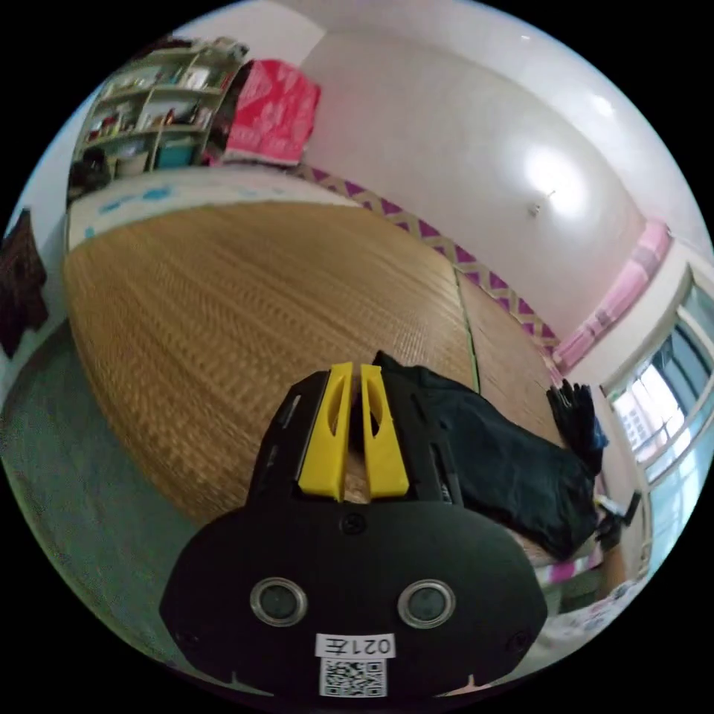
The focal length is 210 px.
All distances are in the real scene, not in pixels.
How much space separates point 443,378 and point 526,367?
0.76 m

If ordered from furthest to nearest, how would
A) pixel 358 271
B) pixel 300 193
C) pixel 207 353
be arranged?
1. pixel 300 193
2. pixel 358 271
3. pixel 207 353

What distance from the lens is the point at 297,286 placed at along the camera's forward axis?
357mm

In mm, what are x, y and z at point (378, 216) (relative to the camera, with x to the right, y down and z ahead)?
(146, -1248, 1536)

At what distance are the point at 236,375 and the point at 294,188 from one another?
4.794ft

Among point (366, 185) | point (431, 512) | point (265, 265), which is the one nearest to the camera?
point (431, 512)

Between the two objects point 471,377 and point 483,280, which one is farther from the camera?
point 483,280

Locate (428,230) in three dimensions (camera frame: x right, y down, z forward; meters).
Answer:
(0.587, -1.162, 1.592)

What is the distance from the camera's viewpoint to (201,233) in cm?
33.8

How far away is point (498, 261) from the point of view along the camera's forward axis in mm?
1529

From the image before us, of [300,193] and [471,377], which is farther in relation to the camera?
[300,193]

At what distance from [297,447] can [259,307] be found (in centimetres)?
27.1

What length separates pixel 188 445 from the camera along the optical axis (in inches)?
5.45

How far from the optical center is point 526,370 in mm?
760

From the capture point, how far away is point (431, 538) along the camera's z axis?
1.60 inches

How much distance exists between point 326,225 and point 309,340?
0.63 meters

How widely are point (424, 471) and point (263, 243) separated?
20.87 inches

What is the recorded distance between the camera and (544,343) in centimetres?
173.7

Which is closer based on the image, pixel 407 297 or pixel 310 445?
pixel 310 445

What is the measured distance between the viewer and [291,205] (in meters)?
0.73

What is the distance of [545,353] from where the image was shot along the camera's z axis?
1.55 m

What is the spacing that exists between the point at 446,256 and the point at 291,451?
202.9 cm

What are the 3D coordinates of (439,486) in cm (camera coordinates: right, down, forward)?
(2.6, 4.2, 6.0)
